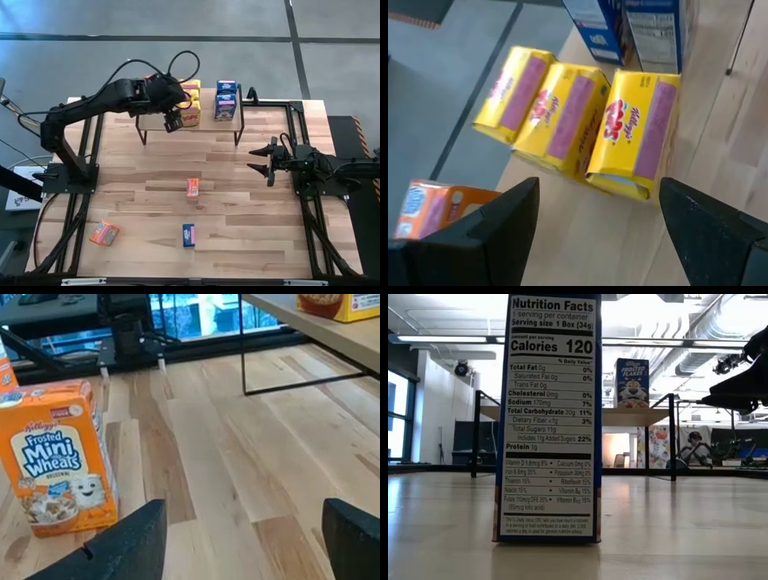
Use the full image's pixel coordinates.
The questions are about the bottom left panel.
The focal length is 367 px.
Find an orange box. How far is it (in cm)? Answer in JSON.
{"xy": [55, 456], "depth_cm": 28.4}
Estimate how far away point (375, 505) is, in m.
0.320
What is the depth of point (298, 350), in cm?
72.7
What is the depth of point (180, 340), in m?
0.755
